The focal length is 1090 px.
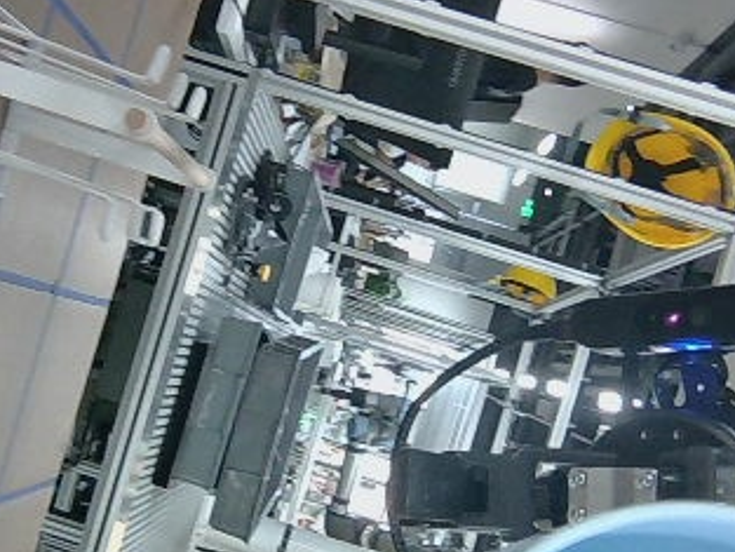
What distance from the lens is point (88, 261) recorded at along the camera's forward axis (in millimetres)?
1231

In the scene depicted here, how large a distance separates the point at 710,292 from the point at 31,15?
64.3 centimetres

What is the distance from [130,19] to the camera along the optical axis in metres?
1.139

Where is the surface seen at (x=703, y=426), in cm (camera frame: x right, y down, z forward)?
(11.3, 5.1, 37.3)

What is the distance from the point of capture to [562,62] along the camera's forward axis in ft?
4.284

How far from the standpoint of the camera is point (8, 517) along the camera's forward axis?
1.209 m

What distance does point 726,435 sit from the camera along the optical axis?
1.287ft

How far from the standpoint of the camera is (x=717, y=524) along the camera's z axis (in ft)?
0.550

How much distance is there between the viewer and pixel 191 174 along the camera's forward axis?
82.4 centimetres

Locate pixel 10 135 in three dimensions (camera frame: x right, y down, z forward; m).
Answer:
(-0.296, -0.117, 0.901)

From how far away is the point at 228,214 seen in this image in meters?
1.999

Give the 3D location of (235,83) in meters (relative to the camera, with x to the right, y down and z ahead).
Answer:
(-0.227, -0.330, 1.902)

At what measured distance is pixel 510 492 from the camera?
0.356m
